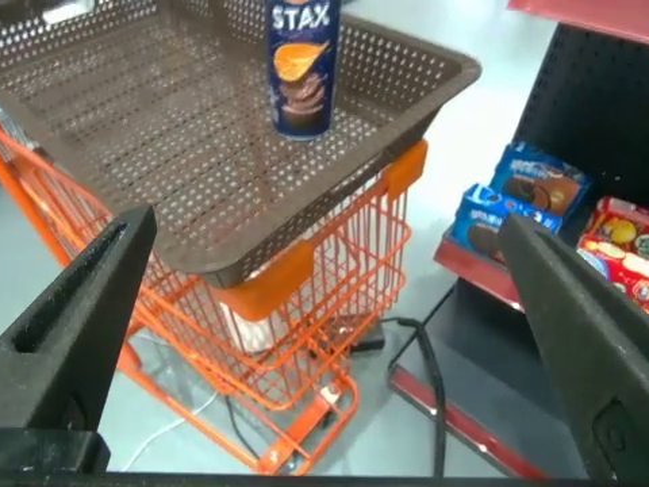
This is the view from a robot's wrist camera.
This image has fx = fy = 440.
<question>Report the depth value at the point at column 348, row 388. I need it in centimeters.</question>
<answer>It's about 102.4 cm away.</answer>
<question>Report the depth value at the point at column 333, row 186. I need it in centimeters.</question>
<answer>It's about 33.0 cm away.</answer>
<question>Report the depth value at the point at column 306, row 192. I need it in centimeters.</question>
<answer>It's about 32.1 cm away.</answer>
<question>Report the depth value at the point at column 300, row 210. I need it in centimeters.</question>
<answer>It's about 31.7 cm away.</answer>
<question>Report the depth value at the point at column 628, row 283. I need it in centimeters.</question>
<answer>It's about 64.8 cm away.</answer>
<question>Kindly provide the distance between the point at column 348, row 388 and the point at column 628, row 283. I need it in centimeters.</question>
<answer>~60.0 cm</answer>
